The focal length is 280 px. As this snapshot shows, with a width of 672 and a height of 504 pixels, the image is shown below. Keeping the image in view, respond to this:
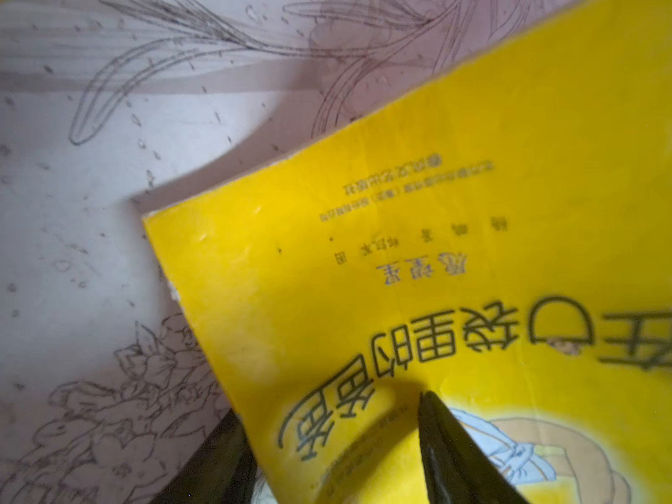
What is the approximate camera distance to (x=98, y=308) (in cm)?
8.3

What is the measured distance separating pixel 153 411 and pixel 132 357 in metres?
0.017

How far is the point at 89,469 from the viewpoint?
3.25 inches

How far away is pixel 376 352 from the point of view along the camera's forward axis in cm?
8.5

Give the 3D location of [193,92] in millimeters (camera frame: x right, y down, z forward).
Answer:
(-47, -49, 93)

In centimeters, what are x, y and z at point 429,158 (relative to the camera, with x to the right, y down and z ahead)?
(2.2, -2.1, 6.6)

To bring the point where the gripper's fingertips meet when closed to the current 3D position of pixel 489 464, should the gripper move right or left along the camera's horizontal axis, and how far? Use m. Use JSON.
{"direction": "right", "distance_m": 0.033}

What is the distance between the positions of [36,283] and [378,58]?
13.8cm

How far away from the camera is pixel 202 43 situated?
94 millimetres

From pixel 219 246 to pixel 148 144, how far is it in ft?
0.136

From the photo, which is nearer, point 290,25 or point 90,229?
point 90,229

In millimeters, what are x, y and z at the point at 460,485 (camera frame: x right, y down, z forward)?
(28, 49, 65)

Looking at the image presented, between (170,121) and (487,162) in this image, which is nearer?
(487,162)

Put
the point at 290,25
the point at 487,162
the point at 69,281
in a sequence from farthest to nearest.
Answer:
the point at 290,25
the point at 69,281
the point at 487,162

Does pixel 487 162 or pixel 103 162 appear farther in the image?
pixel 103 162

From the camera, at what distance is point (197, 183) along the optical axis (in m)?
0.093

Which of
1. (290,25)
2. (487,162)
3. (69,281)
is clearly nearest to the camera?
(487,162)

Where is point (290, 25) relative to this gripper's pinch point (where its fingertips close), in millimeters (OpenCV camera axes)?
(-18, -129, 11)

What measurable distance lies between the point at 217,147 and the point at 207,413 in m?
0.082

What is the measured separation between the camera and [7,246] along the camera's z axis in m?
0.076

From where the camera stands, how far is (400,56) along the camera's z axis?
0.407 feet

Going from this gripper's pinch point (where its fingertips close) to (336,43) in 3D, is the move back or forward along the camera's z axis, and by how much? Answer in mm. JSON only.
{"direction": "forward", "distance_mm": 18}

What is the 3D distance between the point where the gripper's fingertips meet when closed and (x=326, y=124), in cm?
9.7

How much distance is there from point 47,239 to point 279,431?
82mm

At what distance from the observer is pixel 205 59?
0.095 meters

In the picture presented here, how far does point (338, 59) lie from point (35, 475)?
157 mm

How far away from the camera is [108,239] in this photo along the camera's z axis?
84mm
